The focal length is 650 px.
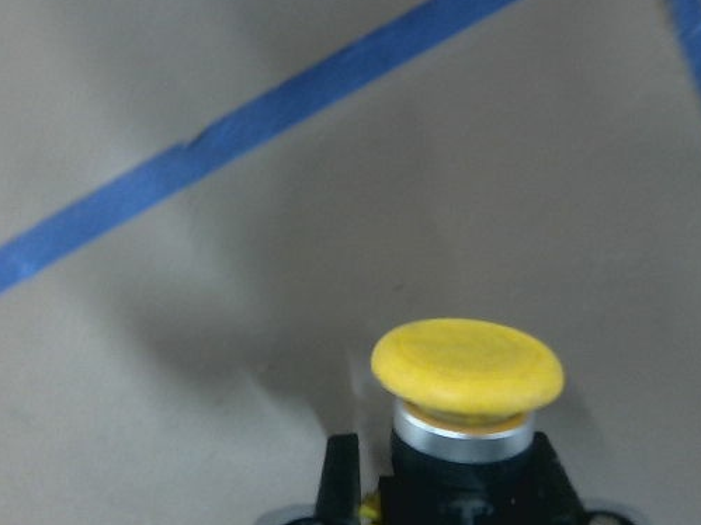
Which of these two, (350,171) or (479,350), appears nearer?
(479,350)

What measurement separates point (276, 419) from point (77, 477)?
62 mm

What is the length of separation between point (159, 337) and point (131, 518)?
0.059 meters

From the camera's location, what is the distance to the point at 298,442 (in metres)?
0.200

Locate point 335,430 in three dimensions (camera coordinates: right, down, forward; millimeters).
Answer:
(-5, 51, 199)

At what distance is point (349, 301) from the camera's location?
0.619 feet

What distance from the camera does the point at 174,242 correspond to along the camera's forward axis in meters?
0.186

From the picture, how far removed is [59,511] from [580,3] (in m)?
0.211

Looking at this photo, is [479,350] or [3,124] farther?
[3,124]

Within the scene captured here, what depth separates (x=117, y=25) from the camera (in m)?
0.175

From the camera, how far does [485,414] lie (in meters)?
0.135

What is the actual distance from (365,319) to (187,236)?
0.183 ft

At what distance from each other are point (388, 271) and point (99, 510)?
0.375ft

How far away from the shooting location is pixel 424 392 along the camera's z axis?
13.6cm

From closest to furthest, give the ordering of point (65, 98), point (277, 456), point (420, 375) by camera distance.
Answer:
point (420, 375), point (65, 98), point (277, 456)

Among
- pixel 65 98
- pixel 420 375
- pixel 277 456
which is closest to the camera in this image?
pixel 420 375

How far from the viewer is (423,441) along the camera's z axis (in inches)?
5.43

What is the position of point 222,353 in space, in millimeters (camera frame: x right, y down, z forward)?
(-37, 26, 193)

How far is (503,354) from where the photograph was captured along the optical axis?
0.145 metres

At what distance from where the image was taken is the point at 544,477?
0.132m

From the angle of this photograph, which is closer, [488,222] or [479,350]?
[479,350]

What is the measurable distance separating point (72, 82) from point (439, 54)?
0.100m

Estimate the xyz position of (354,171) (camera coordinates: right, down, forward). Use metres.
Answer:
(0.001, -0.025, 0.180)
